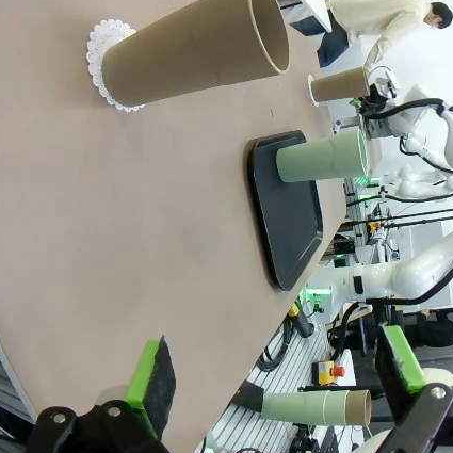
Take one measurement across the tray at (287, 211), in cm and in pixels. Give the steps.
Actual size ≈ 26.6 cm
Edge pixels: (271, 136), (302, 273)
Size in pixels = sqrt((302 - 271)^2 + (273 - 136)^2) = 140 px
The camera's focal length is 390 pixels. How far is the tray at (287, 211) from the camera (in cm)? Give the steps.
Depth = focal length * actual size / size in pixels = 390 * 26.6 / 140 = 74.1 cm
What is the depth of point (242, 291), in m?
0.526
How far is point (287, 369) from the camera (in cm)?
100.1
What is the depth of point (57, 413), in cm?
8.0
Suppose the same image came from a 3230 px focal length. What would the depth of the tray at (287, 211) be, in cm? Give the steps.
Depth = focal length * actual size / size in pixels = 3230 * 26.6 / 140 = 613.7 cm
